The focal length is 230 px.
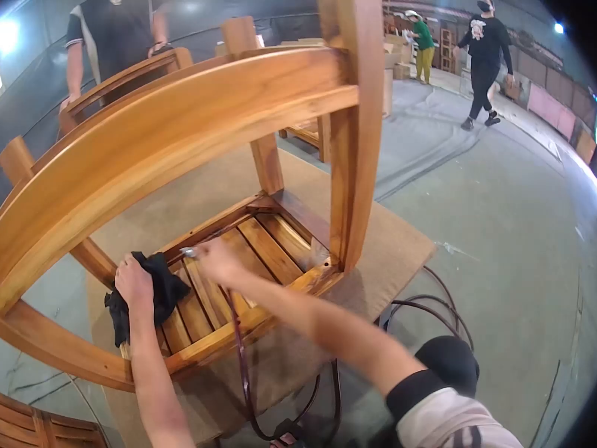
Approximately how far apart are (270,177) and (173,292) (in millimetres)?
334

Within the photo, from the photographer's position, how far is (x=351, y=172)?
270 millimetres

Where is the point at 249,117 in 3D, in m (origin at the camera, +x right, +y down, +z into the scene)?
(-0.032, -0.073, 0.143)

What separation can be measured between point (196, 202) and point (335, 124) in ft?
1.772

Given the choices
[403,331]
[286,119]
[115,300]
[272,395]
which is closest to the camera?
[286,119]

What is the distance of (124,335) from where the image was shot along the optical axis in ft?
0.994

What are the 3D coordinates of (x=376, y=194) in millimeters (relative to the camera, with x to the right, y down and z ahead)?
(388, -148, 1092)

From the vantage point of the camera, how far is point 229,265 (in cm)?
35.4

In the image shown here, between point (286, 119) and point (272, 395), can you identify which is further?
point (272, 395)

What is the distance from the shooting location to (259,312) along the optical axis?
1.171 ft

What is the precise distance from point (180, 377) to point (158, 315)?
136mm

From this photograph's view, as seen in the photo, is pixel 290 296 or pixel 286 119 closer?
pixel 286 119

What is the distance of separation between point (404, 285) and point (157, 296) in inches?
19.61

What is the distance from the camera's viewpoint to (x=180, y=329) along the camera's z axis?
0.367 meters

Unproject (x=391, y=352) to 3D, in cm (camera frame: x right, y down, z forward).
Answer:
(11.3, 14.8, 22.4)

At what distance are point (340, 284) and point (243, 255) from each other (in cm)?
21.2

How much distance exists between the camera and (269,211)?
55.1 centimetres

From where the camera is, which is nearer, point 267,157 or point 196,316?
point 196,316

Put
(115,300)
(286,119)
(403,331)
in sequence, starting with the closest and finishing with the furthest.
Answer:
(286,119), (115,300), (403,331)

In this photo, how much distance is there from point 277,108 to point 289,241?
1.190 ft

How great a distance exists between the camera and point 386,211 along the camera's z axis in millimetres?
553

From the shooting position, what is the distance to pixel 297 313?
11.50 inches

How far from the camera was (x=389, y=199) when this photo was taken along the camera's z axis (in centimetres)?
110.0
